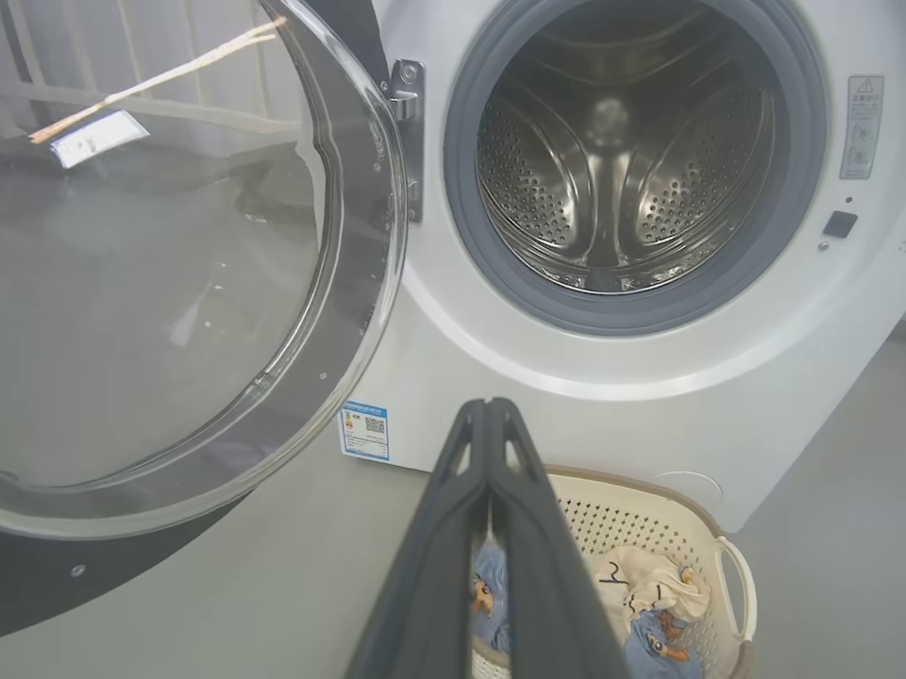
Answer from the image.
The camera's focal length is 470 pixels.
Input: Suppose the image is mirrored across its horizontal midline. Is the basket located at (621, 512) then left or right of centre?
Output: right
Input: If I pad the canvas so the basket located at (621, 512) ends up centred, which side needs the extra padding, right or left?
Output: right
